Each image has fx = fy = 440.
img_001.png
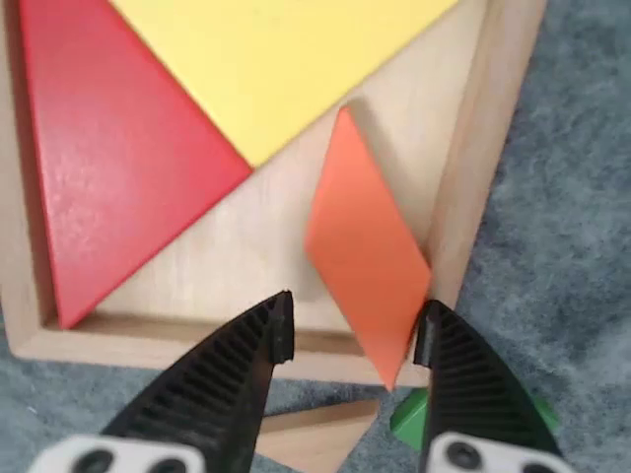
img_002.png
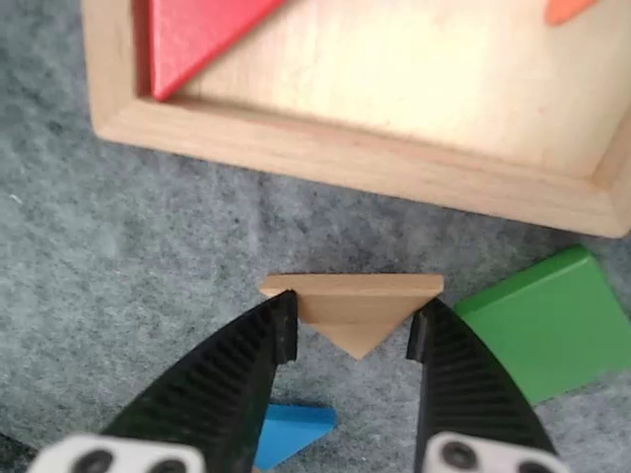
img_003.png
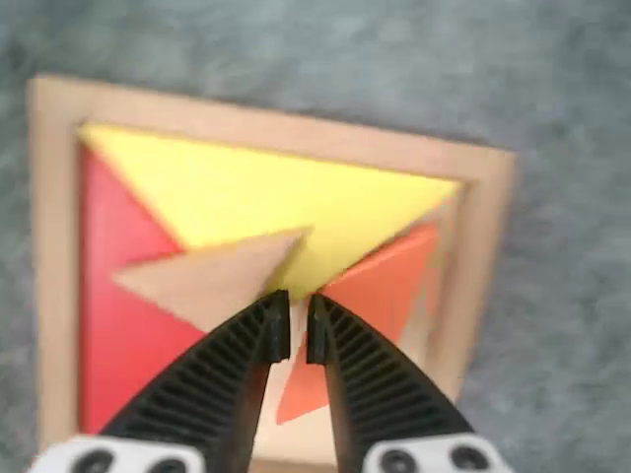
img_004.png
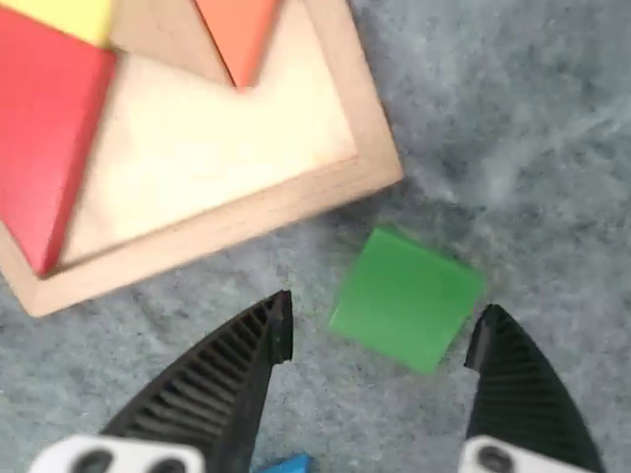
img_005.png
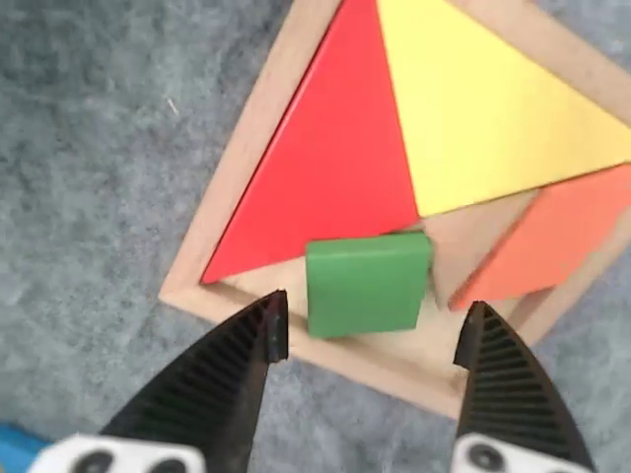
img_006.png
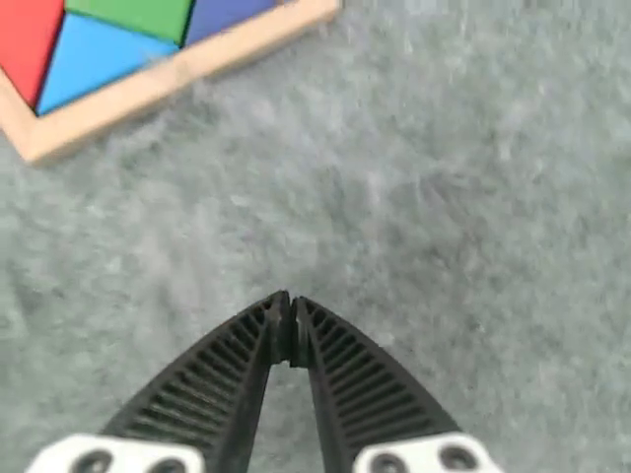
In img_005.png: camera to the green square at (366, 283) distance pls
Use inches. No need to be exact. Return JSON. {"answer_in": 5}
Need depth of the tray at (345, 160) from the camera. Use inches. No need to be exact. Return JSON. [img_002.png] {"answer_in": 4}
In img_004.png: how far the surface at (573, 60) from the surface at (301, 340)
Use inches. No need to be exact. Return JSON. {"answer_in": 5}
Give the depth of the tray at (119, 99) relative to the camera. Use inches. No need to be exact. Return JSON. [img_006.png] {"answer_in": 6}
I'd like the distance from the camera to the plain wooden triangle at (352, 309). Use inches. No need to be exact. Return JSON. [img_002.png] {"answer_in": 4}
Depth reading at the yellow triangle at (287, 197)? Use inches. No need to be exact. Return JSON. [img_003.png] {"answer_in": 5}
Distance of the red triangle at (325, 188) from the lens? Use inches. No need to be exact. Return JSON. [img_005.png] {"answer_in": 5}
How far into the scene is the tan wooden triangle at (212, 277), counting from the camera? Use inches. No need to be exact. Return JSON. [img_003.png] {"answer_in": 5}
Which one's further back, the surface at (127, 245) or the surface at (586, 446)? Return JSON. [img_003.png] {"answer": "surface at (586, 446)"}
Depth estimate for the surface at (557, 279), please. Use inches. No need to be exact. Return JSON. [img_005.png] {"answer_in": 6}
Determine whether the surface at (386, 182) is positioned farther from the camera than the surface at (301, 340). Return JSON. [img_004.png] {"answer": false}
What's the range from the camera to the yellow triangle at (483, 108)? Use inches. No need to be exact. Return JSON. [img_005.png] {"answer_in": 5}
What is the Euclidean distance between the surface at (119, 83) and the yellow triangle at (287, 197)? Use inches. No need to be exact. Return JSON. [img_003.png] {"answer_in": 2}
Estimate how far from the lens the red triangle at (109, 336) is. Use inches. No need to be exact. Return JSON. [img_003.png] {"answer_in": 5}
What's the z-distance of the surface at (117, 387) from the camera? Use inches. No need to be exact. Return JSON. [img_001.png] {"answer_in": 6}
